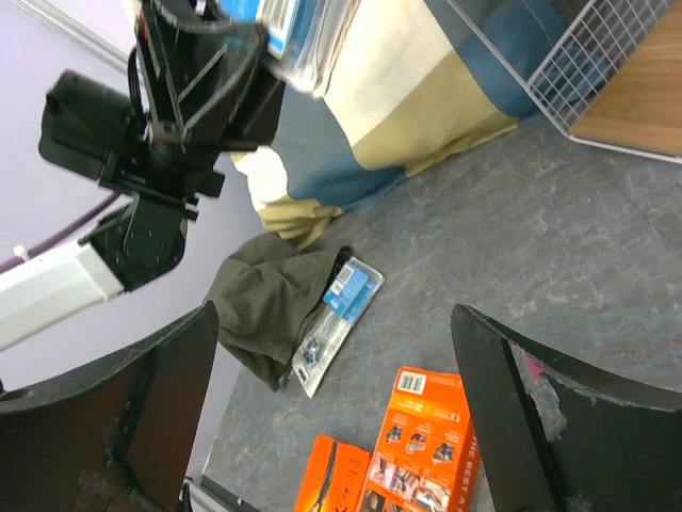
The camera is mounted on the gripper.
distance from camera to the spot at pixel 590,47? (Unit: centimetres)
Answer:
about 42.3 centimeters
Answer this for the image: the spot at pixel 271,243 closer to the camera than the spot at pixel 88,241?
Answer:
no
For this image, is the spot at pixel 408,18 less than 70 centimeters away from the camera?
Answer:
yes
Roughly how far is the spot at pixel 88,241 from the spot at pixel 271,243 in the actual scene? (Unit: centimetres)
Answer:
about 40.4 centimeters
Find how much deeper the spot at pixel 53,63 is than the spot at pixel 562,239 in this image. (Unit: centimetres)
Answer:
about 45.0 centimeters
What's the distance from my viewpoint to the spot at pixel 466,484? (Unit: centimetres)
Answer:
about 32.2 centimeters
